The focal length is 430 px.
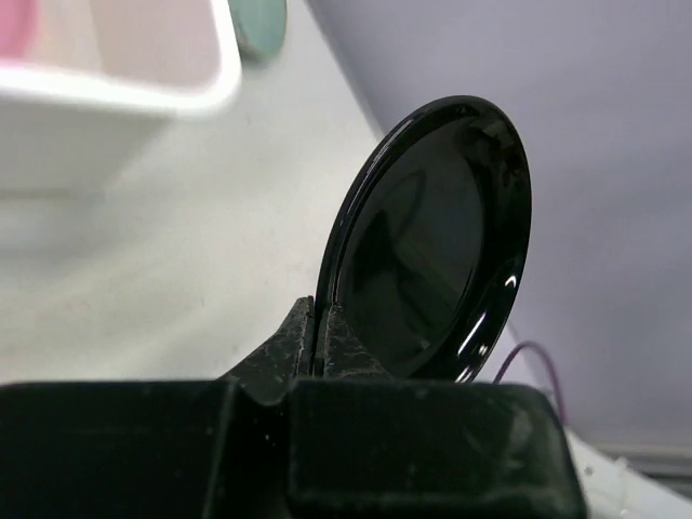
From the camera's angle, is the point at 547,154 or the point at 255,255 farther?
the point at 547,154

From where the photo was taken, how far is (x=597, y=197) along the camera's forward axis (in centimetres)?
50.8

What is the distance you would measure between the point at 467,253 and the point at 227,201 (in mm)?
244

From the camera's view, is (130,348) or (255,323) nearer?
(130,348)

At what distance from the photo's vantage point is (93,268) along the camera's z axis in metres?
0.302

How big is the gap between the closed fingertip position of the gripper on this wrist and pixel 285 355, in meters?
0.056

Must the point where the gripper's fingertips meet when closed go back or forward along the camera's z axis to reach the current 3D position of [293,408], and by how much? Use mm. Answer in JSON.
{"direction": "back", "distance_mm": 109}

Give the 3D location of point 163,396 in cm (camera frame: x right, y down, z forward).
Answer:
(-1.4, 1.1, 3.4)

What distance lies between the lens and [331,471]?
0.100 feet

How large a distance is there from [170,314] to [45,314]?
8.2 cm

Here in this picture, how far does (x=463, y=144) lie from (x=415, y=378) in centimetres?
11.5

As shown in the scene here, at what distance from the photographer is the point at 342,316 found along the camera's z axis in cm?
12.6

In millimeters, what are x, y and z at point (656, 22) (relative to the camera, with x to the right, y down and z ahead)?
(315, -238, 415)

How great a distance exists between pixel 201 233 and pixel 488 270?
0.792 feet

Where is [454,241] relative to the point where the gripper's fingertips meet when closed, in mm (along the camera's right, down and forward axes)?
(64, -28, 64)

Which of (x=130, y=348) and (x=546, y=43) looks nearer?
(x=130, y=348)

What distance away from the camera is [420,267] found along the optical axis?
0.202m

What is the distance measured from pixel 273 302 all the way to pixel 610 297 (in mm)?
444

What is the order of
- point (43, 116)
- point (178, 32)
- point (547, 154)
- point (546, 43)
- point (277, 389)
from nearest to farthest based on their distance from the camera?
point (277, 389) → point (43, 116) → point (178, 32) → point (546, 43) → point (547, 154)

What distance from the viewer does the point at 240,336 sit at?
0.363m

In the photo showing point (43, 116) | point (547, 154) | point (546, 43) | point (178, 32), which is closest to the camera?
point (43, 116)

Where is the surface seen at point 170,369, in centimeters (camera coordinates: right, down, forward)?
(-12.6, 8.0, 31.8)

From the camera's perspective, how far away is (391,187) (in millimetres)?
171

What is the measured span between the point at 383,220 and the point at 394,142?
3.5 cm

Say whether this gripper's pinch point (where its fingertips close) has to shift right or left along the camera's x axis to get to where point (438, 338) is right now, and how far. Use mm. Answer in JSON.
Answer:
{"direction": "right", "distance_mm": 59}

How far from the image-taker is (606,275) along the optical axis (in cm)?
54.1

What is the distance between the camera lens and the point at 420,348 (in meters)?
0.216
